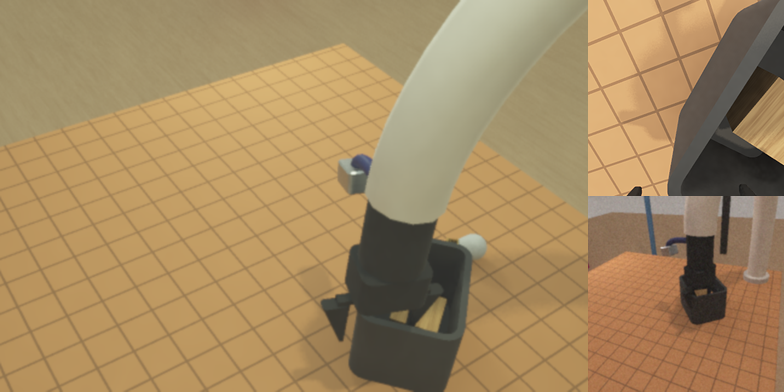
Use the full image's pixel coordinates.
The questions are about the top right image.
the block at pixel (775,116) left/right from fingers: Right 0.058 meters.
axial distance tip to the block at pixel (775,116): 0.018 meters.
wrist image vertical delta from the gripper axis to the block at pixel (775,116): Up 0.043 meters.
